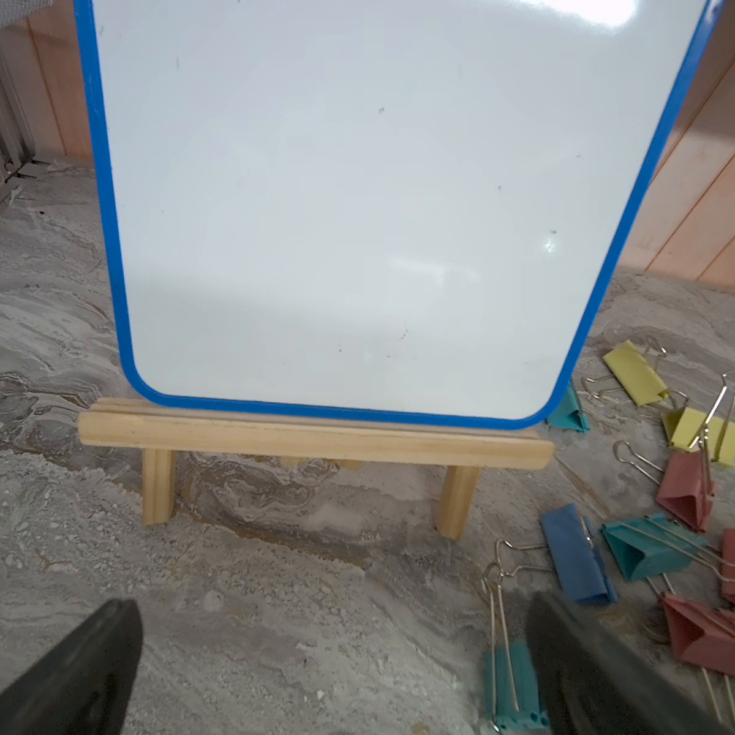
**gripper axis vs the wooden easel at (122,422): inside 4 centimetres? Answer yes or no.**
no

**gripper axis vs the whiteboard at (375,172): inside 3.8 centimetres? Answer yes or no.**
no

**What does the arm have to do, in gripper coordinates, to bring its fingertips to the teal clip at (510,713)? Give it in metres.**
0.080 metres to the right / 0.124 metres down / 0.039 metres forward

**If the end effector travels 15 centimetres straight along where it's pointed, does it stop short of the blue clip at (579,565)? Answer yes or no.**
no

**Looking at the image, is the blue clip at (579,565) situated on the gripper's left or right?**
right

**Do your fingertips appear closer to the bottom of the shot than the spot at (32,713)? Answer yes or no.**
no

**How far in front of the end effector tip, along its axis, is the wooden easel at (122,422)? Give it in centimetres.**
8.7 centimetres

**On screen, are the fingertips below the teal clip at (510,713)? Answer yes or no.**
no

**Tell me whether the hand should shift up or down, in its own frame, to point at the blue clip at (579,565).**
down

